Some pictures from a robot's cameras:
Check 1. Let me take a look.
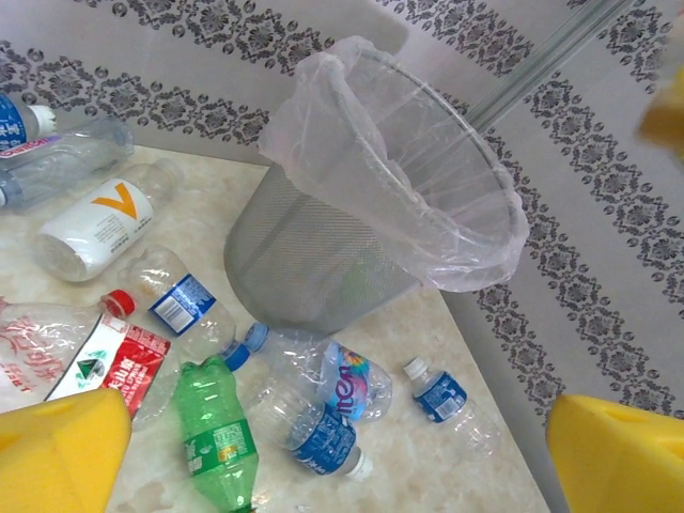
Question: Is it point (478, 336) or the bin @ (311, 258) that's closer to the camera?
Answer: bin @ (311, 258)

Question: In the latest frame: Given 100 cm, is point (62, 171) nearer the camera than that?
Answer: Yes.

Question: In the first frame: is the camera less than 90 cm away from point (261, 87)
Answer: Yes.

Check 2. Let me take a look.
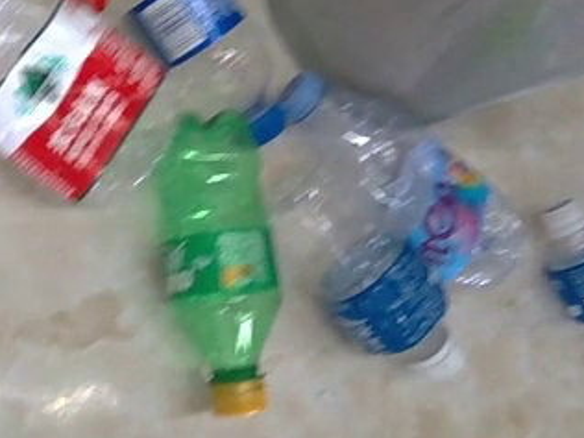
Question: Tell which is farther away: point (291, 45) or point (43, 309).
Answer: point (291, 45)

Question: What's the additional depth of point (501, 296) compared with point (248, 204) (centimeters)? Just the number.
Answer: 18.7

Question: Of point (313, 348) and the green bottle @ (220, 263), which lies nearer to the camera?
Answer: green bottle @ (220, 263)

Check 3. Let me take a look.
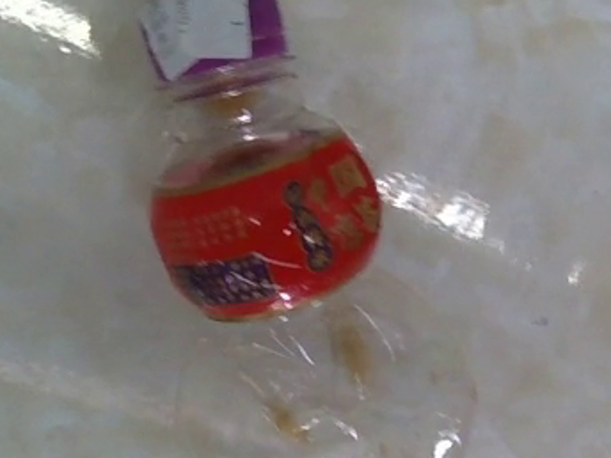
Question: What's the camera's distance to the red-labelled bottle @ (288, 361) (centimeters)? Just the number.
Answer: 22.0

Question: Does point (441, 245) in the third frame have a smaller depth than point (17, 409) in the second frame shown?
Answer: Yes.

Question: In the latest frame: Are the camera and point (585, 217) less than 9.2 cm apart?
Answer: No.

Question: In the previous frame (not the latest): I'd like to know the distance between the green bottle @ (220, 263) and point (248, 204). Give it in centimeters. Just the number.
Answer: 3.8

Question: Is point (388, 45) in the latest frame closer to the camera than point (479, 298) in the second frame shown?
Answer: Yes.

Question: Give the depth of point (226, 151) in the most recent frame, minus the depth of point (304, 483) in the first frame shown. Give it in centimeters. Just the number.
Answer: -29.6

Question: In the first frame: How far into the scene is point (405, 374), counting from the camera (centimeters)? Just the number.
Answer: 64.1

